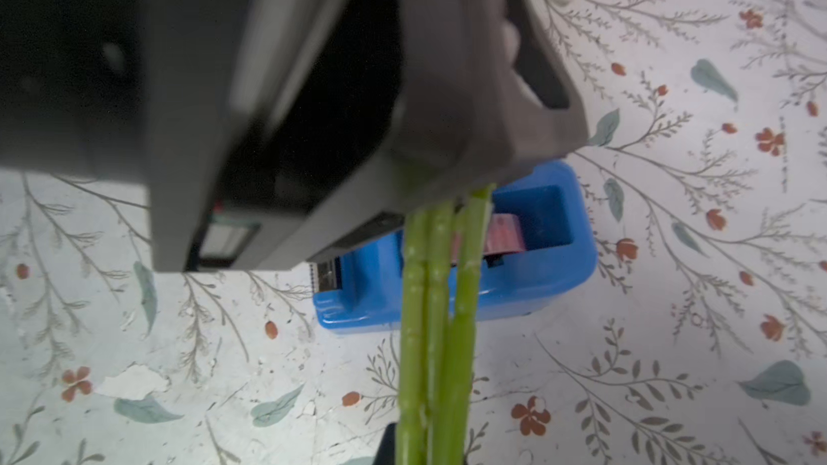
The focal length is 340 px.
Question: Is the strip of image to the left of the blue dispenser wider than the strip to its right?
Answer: yes

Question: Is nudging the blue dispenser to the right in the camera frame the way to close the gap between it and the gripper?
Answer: no

